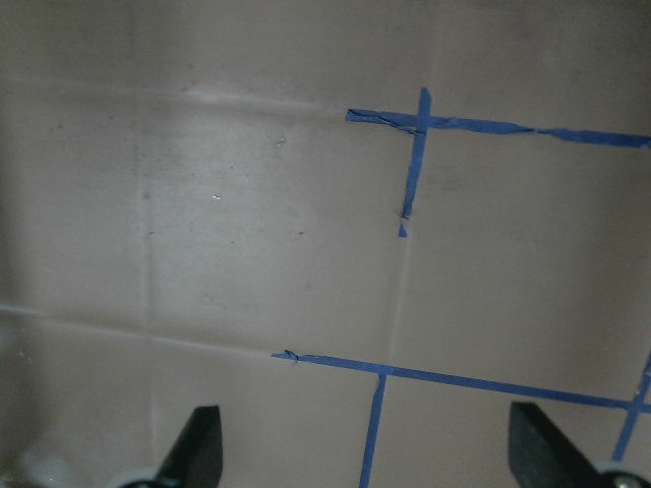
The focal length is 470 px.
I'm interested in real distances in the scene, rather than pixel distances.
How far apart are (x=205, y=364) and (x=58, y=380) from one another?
181mm

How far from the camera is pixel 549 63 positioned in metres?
0.37

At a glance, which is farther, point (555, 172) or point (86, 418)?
point (86, 418)

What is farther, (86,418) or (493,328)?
(86,418)

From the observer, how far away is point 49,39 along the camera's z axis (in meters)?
0.42

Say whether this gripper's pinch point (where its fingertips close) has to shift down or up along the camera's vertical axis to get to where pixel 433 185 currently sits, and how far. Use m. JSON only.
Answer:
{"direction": "up", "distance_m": 0.108}

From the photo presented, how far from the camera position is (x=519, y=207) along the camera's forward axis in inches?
15.99

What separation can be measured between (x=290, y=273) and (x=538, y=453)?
342 mm

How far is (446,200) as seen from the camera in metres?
0.41

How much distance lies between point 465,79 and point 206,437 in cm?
34.4

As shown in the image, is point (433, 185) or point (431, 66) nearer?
point (431, 66)

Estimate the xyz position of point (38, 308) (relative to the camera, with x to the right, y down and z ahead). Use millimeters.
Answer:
(-311, 69, 506)

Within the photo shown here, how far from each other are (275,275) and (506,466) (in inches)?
12.17

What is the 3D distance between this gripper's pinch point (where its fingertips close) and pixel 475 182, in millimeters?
292

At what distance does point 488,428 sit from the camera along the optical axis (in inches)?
18.73

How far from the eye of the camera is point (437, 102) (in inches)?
15.32

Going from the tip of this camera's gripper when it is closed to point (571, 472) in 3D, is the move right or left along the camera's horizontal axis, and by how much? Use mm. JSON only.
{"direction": "right", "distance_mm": 45}

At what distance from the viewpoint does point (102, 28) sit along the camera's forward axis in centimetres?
40.7

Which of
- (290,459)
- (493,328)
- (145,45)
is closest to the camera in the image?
(145,45)

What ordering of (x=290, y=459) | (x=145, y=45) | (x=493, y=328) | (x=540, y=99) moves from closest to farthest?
(x=540, y=99), (x=145, y=45), (x=493, y=328), (x=290, y=459)

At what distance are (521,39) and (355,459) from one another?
43.3 centimetres

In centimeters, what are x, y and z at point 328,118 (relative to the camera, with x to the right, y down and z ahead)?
(0.0, -10.8, 40.5)

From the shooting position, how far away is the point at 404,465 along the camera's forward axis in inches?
19.80

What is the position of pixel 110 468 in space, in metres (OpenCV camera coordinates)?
(-0.259, 0.268, 0.562)

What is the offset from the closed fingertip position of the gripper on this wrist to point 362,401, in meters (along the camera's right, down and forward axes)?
(0.024, 0.104, 0.326)

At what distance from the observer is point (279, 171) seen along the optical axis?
1.393 feet

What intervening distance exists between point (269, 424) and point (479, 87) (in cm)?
39.2
